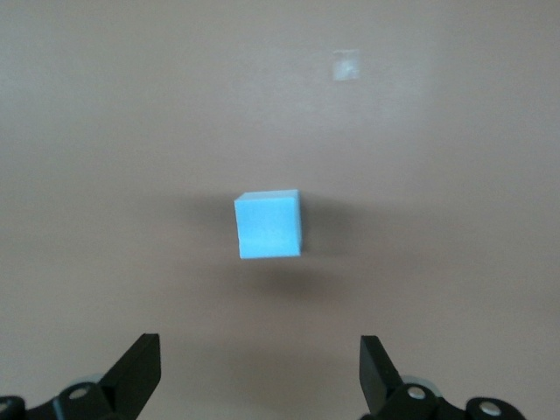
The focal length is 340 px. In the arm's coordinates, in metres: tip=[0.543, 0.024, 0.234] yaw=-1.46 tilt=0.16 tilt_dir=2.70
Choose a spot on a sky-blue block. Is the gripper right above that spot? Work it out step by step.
Sky-blue block: pixel (267, 214)
Spot straight below the gripper: (287, 238)
Gap right in the image ≈ -0.019 m
Gap up in the image ≈ 0.023 m
Image right, in the arm's axes = (cos(yaw), sin(yaw)) = (cos(-1.46), sin(-1.46)) = (0.111, -0.994)
Image up, in the arm's axes = (-sin(yaw), cos(yaw)) = (0.994, 0.111)
Move = gap right × image right + gap up × image up = -0.019 × (0.111, -0.994) + 0.023 × (0.994, 0.111) = (0.021, 0.021) m
Target = tip + move = (0.543, 0.024) + (0.021, 0.021) = (0.564, 0.045) m
Distance to move = √(0.021² + 0.021²) = 0.030 m
Lined up (within 0.02 m)? 0.030 ≥ 0.02, so no
